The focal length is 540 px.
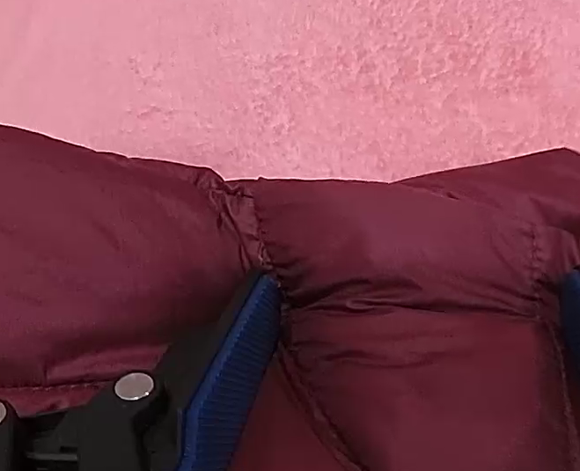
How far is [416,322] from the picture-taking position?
0.129 meters

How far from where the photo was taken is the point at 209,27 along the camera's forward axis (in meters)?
0.225

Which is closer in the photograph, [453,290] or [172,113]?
[453,290]

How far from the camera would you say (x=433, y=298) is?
0.127 meters

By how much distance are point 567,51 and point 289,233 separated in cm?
13.0

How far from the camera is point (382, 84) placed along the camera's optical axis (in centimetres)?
18.8

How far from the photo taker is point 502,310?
0.405ft

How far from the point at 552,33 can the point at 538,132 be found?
51 mm

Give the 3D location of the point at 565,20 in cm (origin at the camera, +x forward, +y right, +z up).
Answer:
(18.3, 10.9, 8.5)

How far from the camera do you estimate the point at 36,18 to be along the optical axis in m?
0.272

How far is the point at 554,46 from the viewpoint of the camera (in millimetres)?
179

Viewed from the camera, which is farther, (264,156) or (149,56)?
(149,56)

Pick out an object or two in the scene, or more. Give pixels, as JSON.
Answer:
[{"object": "maroon puffer jacket", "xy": [400, 357]}]

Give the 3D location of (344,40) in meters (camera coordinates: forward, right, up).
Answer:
(0.204, 0.020, 0.077)

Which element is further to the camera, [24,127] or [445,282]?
[24,127]

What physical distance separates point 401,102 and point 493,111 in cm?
3.3

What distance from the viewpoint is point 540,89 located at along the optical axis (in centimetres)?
17.2

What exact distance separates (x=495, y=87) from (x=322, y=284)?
0.328 feet
